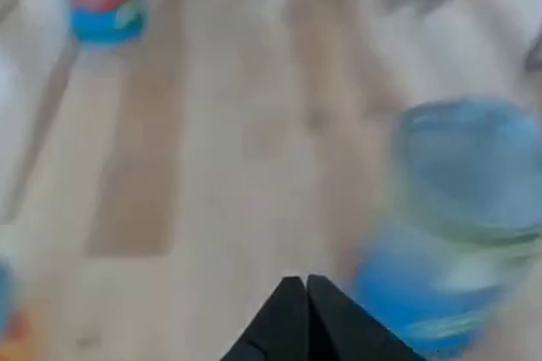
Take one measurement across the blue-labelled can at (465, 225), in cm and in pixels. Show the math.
True span ≈ 6.0 cm
Opposite edges: (390, 171), (526, 269)
Span in the image = √((526 − 390)² + (269 − 171)²) = 168 px
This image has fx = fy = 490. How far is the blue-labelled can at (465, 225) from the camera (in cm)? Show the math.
Distance from the camera = focal length × true span / span in the image = 490 × 6.0 / 168 = 17.5 cm
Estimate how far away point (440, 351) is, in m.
0.224
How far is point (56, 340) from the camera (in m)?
0.229
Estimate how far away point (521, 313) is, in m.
0.243
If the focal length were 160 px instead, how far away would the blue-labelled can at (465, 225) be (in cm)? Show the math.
Distance from the camera = focal length × true span / span in the image = 160 × 6.0 / 168 = 5.7 cm
